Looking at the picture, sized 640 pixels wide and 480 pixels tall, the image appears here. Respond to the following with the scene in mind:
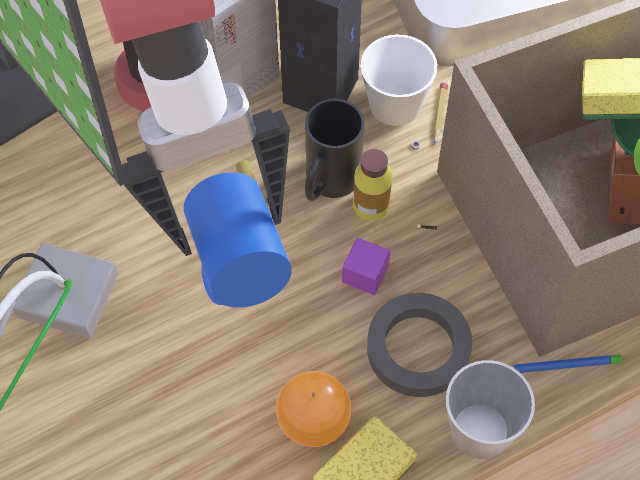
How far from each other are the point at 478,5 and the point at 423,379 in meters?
0.532

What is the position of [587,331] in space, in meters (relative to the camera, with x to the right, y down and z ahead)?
(0.294, 0.101, 1.352)

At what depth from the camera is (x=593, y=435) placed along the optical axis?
201.3cm

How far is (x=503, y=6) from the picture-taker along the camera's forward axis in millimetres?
1584

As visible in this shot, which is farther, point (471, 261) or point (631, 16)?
point (471, 261)

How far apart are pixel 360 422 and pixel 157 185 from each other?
1.403ft

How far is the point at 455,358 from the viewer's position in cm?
133.1

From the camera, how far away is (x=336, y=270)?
55.46 inches

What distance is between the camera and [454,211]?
144.5 centimetres

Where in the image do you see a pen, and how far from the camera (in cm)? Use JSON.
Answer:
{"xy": [568, 363], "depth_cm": 134.4}

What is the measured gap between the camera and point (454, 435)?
1.276 meters

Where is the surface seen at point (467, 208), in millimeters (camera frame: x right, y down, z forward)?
(169, -36, 1410)

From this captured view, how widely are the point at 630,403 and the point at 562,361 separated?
0.751m

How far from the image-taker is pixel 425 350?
53.62 inches

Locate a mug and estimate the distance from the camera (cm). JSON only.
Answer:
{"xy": [236, 241], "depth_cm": 106.6}

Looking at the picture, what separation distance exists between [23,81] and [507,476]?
39.21 inches

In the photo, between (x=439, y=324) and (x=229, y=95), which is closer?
(x=229, y=95)

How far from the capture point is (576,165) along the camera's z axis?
147.1 cm

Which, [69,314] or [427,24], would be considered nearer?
[69,314]
